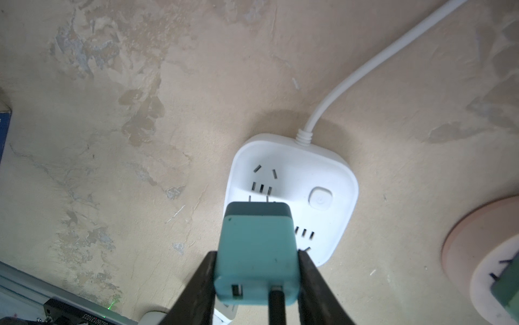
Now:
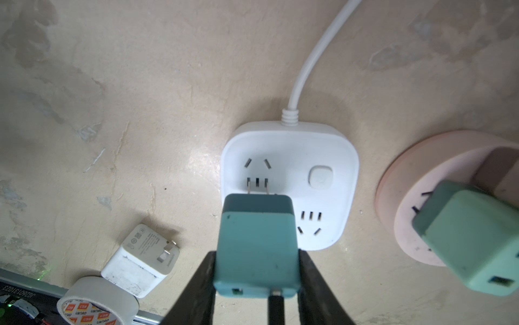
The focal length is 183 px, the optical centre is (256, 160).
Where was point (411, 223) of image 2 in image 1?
[489, 289]
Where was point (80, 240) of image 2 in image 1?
[152, 279]
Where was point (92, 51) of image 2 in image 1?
[186, 134]
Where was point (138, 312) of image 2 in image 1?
out of view
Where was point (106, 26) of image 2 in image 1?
[199, 117]
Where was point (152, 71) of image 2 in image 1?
[231, 146]
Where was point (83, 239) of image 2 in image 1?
[155, 278]
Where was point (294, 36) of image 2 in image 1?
[355, 118]
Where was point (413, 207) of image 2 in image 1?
[490, 274]
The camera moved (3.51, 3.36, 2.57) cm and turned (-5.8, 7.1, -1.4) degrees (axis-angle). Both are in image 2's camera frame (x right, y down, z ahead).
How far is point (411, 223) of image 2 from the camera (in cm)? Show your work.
Same point in image 1: (489, 289)
Lens distortion: small, but non-square pixels can throw off triangulation
Depth by eye ≈ 13.7 cm
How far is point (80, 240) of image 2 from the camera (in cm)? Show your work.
Same point in image 1: (152, 279)
Lens distortion: small, but non-square pixels can throw off triangulation
Depth by eye ≈ 21.9 cm
